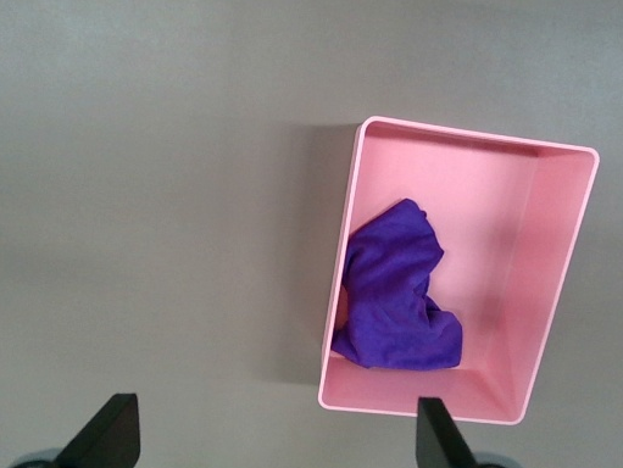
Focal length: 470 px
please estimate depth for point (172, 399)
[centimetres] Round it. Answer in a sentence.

Point (172, 399) appears at a camera distance of 63 centimetres.

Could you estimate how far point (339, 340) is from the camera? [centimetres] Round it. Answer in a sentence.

From where the picture was taken, point (339, 340) is about 59 centimetres away.

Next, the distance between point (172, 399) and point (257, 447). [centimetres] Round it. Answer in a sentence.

A string stretched from point (172, 399) to point (257, 447) would measure 14 centimetres.

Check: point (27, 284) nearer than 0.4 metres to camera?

no

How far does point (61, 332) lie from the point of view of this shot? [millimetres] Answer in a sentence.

Point (61, 332) appears at a camera distance of 598 millimetres.

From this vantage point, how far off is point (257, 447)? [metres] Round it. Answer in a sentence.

The camera sees point (257, 447) at a depth of 0.66 metres.

